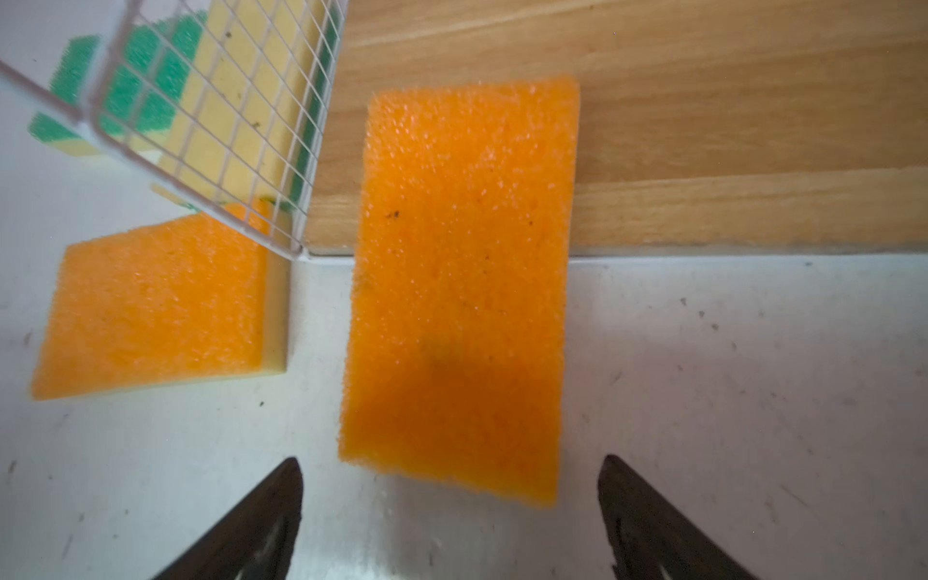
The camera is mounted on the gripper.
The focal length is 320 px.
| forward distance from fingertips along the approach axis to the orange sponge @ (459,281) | 1 in |
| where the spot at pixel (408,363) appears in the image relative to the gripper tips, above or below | above |
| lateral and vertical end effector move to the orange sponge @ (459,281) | 0 in to the right, 2 in up |
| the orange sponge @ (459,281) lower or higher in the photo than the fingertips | higher |
